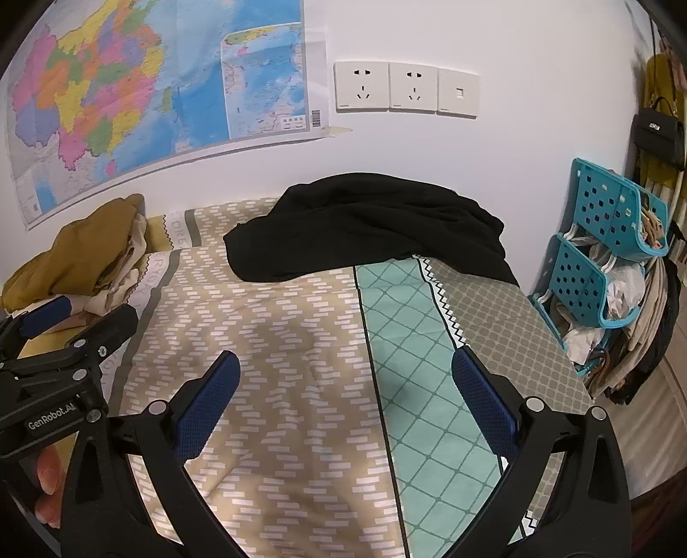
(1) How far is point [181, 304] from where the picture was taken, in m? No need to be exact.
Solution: 0.29
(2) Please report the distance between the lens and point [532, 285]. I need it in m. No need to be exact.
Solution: 0.65
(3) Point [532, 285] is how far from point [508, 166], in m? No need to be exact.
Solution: 0.41
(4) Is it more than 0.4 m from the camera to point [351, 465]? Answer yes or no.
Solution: no
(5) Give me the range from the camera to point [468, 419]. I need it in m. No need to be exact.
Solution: 0.17
